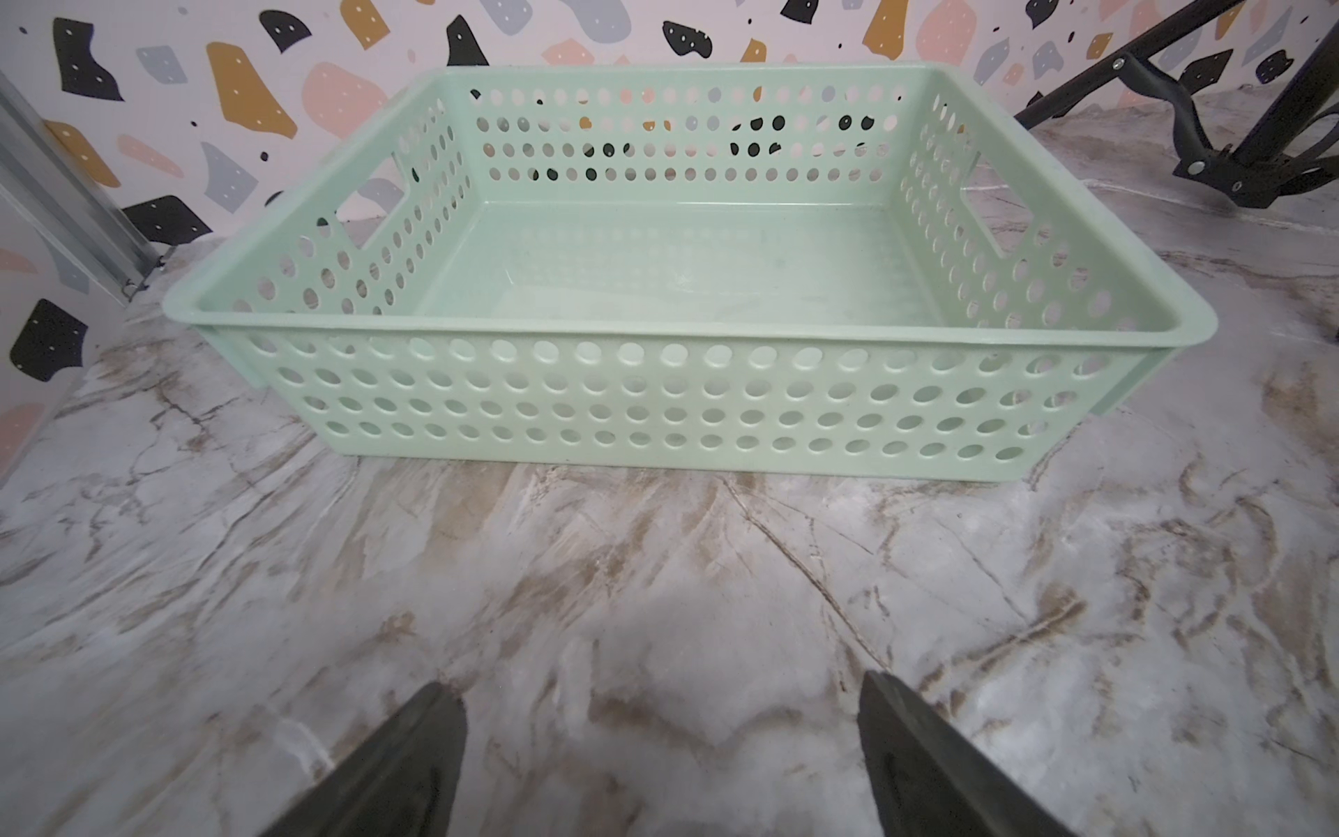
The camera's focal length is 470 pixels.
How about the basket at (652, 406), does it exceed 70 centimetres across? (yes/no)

no

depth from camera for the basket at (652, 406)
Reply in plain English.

The basket at (652, 406) has a depth from the camera of 0.174 metres.

